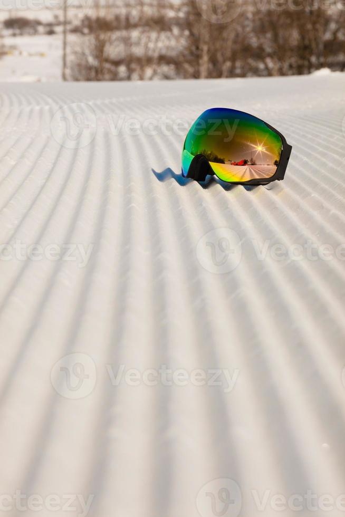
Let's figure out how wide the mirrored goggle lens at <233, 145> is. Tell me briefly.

Probably around 15 cm.

